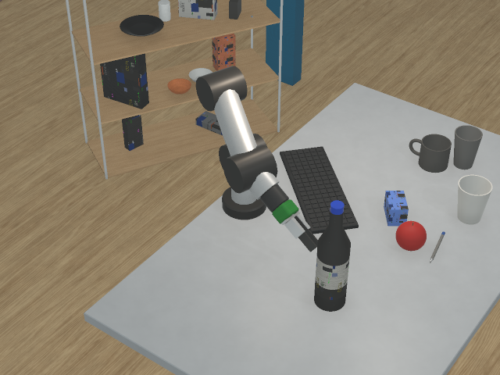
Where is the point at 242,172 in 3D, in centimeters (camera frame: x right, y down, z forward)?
(-1.8, -3.6, 216.0)

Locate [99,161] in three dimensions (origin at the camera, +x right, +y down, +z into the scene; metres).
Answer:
(-0.687, -0.120, 4.120)

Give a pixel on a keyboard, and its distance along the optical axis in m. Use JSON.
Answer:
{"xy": [316, 187], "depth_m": 2.495}

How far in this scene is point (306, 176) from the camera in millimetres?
2538

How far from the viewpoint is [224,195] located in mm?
2440

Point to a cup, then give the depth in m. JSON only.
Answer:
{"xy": [466, 146], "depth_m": 2.526}

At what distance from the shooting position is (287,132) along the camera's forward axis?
431.2 cm

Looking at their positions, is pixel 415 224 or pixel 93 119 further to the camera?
pixel 93 119

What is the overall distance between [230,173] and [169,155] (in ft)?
6.478

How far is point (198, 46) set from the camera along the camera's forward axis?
4.946 metres

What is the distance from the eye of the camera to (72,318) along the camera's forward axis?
132.88 inches

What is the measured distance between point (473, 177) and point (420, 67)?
2.479 m

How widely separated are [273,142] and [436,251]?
2009 mm

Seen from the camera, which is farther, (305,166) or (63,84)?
(63,84)

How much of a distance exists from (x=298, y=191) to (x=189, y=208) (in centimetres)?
144.4

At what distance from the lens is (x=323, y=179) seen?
2.525 metres

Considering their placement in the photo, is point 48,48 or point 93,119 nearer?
point 93,119

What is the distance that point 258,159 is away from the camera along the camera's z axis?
2184mm

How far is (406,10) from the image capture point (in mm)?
5271
